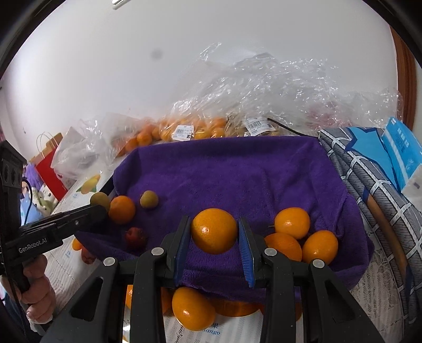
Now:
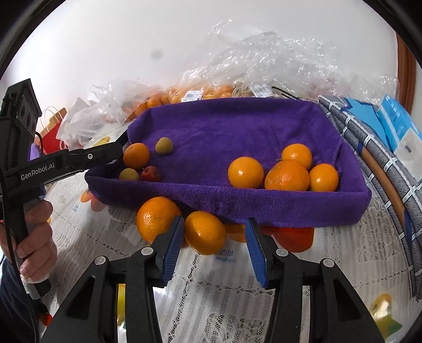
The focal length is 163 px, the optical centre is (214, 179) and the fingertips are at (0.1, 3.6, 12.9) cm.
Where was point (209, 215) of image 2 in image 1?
[196, 295]
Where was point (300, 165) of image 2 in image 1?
[294, 238]
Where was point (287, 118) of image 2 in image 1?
[284, 160]
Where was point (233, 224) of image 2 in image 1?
[221, 302]
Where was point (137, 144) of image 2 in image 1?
[122, 198]
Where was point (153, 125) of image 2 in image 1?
[141, 168]
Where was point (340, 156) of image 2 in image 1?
[343, 215]
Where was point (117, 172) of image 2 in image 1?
[103, 228]
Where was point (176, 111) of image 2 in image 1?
[164, 153]
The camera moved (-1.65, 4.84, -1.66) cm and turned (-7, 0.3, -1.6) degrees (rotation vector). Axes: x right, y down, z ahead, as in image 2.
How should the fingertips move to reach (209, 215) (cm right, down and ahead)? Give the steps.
In image 1: (196, 295)
Lens distortion: too large to triangulate
Depth ≈ 12.3 cm
Right of the camera = (x − centre x) × depth / focal length = (209 − 214) × 12.3 / 163 = -0.4 cm
Down from the camera = (y − centre y) × depth / focal length = (215 − 179) × 12.3 / 163 = 2.7 cm
Offset = (right, down, depth) − fingertips = (-0.4, 2.7, 12.3) − (0.1, 3.6, 12.9) = (-0.5, -0.9, -0.6) cm
Between the fingers? maybe
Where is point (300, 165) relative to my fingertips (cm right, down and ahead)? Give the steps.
In image 1: (294, 238)
Lens distortion: too large to triangulate
Depth ≈ 12.9 cm
Right of the camera ≈ 7.6 cm
Down from the camera ≈ -1.3 cm
Offset = (right, down, depth) − fingertips = (7.6, -1.3, 12.9) − (0.1, 3.6, 12.9) = (7.5, -4.9, 0.0) cm
Between the fingers? no
